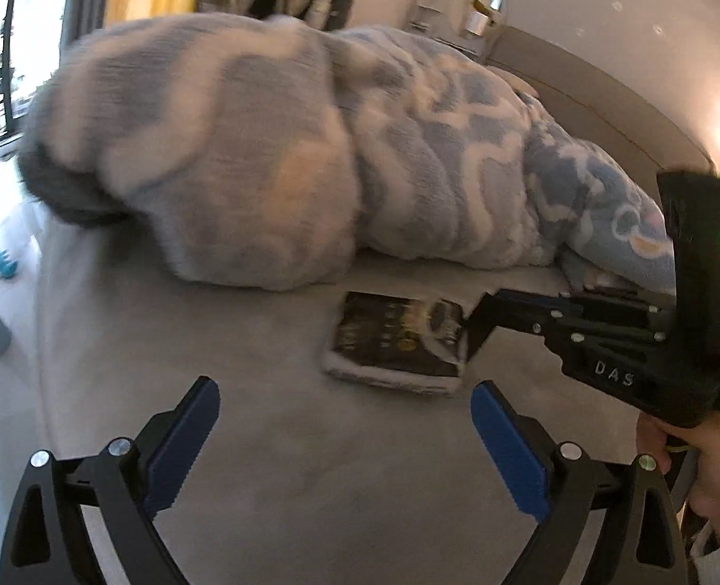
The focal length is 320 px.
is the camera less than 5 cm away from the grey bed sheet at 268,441 nope
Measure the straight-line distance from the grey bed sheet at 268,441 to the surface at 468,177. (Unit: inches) 8.3 in
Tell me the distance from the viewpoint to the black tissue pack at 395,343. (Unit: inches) 6.4 in
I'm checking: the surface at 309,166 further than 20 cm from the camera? nope
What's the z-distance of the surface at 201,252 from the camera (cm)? 11.7 cm
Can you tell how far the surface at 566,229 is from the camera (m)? 0.332 m
